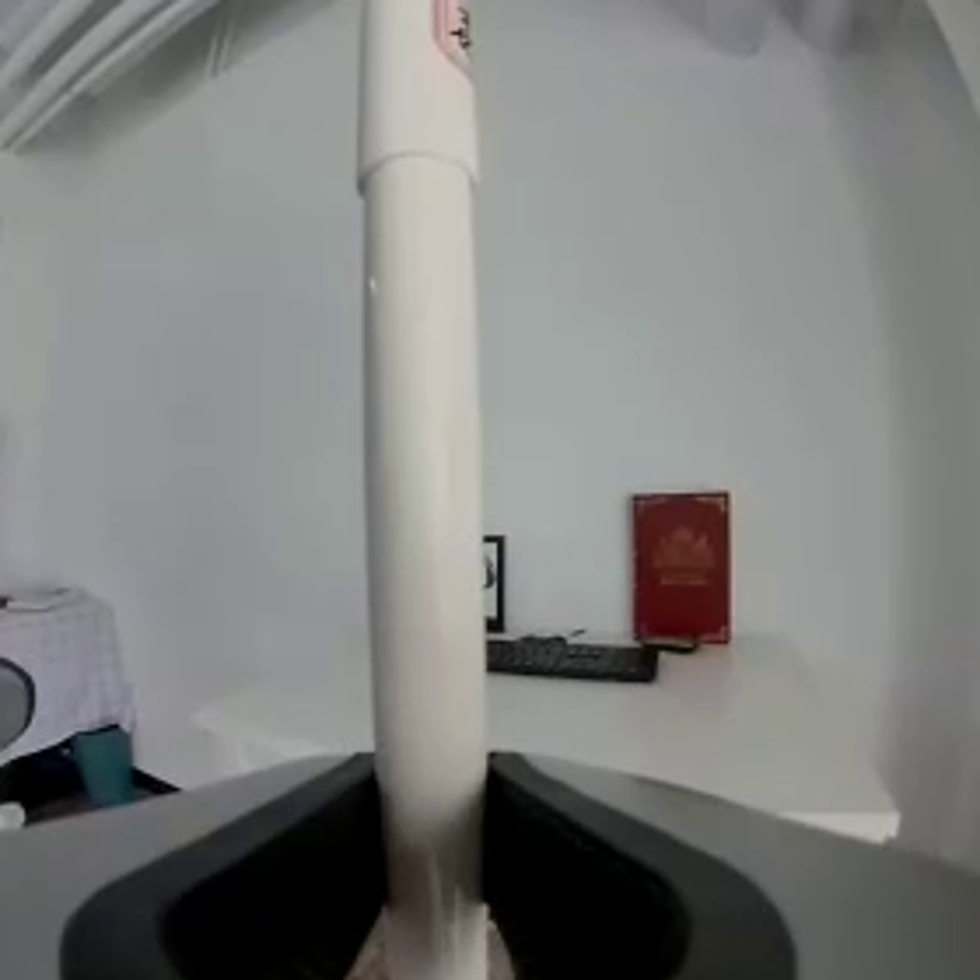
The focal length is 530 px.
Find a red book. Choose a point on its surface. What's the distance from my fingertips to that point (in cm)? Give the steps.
Where the fingertips would meet: pixel (414, 750), depth ≈ 10.7 cm
Red book: pixel (677, 530), depth ≈ 90.4 cm
Ahead = object depth - fingertip depth = 90.4 - 10.7 = 79.7 cm
Right of the fingertips ≈ 42.0 cm
Down from the fingertips ≈ -0.1 cm
Total distance = sqrt(ahead^2 + right^2 + down^2) = sqrt(79.7^2 + 42.0^2 + (-0.1)^2) = 90.1 cm
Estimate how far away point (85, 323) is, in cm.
177.6
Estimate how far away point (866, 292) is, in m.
0.78
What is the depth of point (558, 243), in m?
1.02
